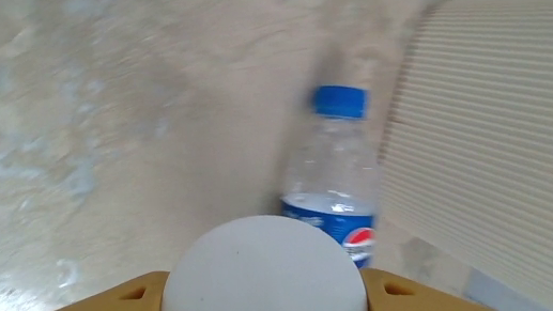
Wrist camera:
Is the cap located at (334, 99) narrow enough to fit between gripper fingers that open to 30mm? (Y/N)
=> Y
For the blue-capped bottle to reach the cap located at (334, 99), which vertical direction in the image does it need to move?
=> up
